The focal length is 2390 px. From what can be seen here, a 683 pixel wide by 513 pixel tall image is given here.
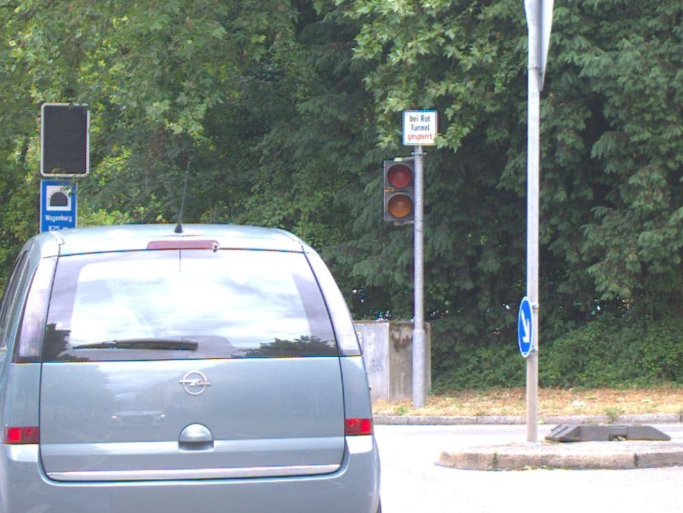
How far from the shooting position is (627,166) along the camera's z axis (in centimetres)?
2924

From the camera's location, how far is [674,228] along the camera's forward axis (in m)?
28.4

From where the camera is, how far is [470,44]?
2946 cm

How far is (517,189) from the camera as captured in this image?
97.8 ft

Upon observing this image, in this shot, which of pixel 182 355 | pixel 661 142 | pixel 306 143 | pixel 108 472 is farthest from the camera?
pixel 306 143

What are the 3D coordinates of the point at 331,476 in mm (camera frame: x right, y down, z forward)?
(-38, 840, 9180)

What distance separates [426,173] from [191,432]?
2064 cm

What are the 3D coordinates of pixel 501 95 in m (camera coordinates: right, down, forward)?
(1.94, -1.93, 29.01)

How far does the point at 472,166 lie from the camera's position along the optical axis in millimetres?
30211

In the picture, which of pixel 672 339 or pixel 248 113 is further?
pixel 248 113

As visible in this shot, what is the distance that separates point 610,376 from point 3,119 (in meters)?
12.3

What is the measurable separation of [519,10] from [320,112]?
3938 millimetres

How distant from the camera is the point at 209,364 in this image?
9031mm

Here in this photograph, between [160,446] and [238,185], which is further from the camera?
[238,185]

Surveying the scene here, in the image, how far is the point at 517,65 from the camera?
2887 cm

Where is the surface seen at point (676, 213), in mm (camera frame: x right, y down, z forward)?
(3950, -502, 28284)

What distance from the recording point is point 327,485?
920cm

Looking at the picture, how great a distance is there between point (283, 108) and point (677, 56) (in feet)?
25.3

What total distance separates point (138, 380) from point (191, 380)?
0.21 meters

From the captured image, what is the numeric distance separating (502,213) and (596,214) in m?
1.74

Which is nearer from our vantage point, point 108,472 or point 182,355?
point 108,472

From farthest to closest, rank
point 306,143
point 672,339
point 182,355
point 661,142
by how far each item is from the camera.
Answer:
1. point 306,143
2. point 672,339
3. point 661,142
4. point 182,355

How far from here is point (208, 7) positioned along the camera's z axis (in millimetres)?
32076
